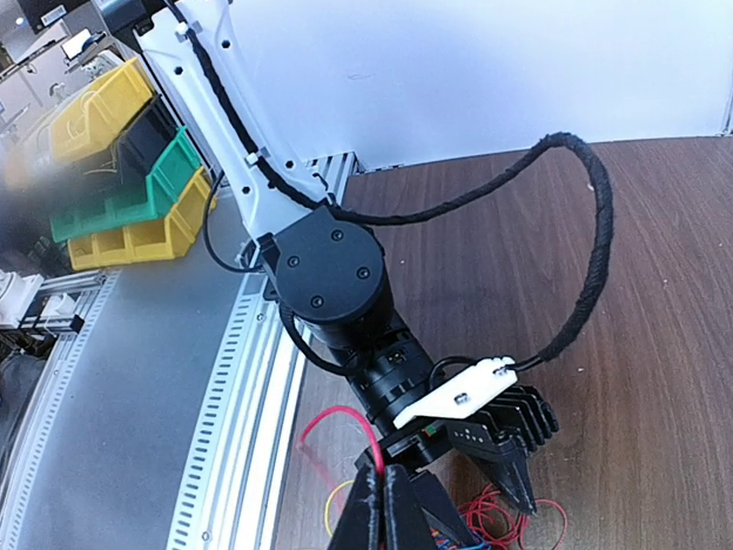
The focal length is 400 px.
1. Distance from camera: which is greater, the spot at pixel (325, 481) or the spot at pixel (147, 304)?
the spot at pixel (147, 304)
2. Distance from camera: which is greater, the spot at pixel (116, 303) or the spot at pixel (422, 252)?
the spot at pixel (116, 303)
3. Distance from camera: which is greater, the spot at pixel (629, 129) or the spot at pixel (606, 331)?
the spot at pixel (629, 129)
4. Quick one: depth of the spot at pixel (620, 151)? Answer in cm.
49.9 cm
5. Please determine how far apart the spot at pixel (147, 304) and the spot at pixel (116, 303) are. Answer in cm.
9.6 cm
